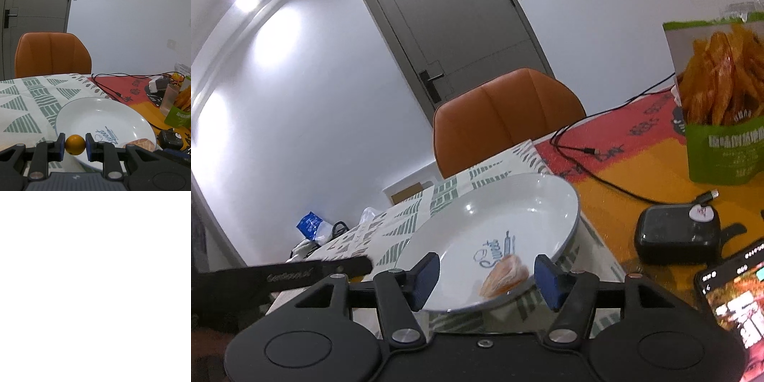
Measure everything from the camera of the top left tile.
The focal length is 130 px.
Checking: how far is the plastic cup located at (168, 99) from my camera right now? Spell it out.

Thirty-nine centimetres

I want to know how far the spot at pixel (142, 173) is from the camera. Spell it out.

Six centimetres

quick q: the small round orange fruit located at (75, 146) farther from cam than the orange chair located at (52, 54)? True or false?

False

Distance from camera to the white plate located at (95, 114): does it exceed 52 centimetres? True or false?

False

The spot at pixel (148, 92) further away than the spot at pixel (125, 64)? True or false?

False

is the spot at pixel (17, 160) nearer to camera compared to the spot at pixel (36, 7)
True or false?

True

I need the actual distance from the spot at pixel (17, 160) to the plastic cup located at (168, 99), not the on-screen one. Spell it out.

Forty-three centimetres

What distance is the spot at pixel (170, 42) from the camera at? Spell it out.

Sixty-three centimetres

